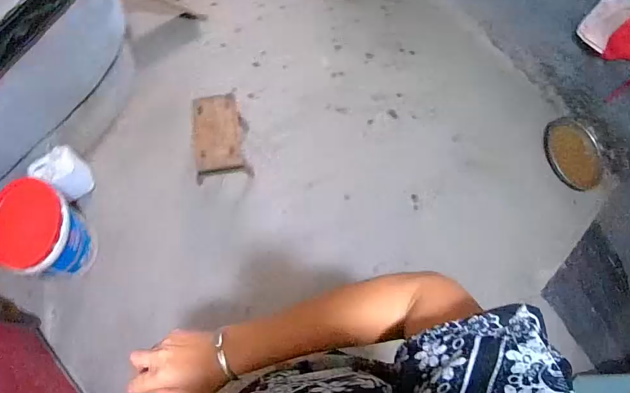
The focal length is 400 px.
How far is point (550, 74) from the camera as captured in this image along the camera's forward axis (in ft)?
5.250

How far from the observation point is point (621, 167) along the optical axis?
5.038 feet

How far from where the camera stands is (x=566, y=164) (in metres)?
1.601

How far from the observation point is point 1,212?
1.073 m

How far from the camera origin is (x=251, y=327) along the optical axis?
37.8 centimetres

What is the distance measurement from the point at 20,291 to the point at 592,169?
2542 millimetres

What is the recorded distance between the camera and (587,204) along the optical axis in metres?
1.562

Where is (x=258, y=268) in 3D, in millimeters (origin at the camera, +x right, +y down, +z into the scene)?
(-198, 257, 1379)

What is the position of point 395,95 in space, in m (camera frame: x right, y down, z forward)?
(0.361, -0.441, 1.681)

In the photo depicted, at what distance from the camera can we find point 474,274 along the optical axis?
1.454 metres

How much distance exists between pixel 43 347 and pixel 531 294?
6.226 feet

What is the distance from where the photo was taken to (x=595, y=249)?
1556mm

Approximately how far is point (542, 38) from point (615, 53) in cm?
37.8

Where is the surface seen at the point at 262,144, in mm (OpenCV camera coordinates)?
(-201, -202, 1527)

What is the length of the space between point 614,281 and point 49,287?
2576 millimetres

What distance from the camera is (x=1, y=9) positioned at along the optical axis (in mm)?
711

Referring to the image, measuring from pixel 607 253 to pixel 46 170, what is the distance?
2.484 m

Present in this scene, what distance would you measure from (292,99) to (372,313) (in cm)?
137.4
